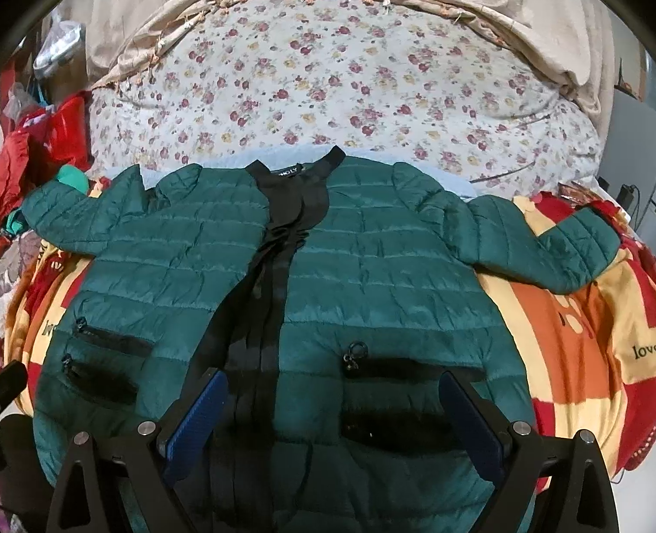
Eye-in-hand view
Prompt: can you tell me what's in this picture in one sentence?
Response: a dark green quilted jacket with black trim is laid out on a colorful red, orange and yellow blanket, with floral fabric behind it and black gripper jaws in the foreground.

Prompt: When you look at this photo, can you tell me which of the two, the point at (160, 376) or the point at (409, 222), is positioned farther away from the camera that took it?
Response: The point at (409, 222).

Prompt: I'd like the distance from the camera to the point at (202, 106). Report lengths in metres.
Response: Approximately 0.492 m.

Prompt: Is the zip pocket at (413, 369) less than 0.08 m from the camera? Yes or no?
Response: No.

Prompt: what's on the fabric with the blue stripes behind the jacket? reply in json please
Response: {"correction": "the fabric behind the jacket isn't blue striped, it's whitish with a small floral print", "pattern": "small reddish and pink flowers"}

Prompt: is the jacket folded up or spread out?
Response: it's spread out flat with its sleeves out to the sides.

